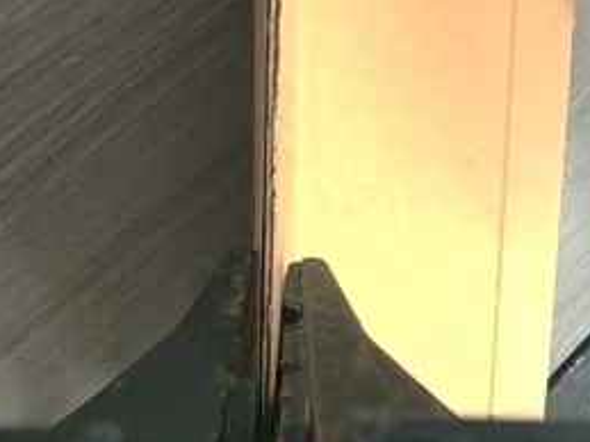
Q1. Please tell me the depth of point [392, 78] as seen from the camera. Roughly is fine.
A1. Its depth is about 30 centimeters.

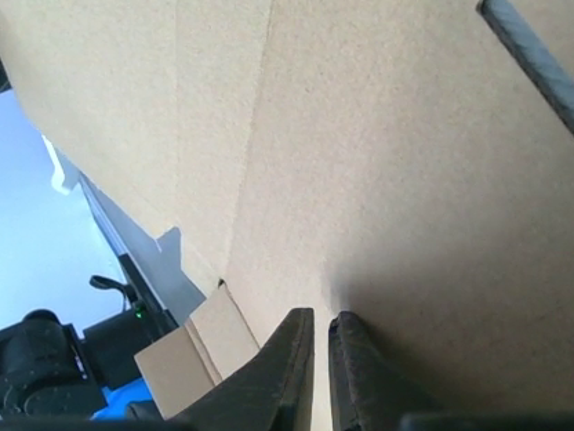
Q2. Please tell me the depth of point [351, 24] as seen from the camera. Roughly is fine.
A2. Its depth is about 9 centimeters.

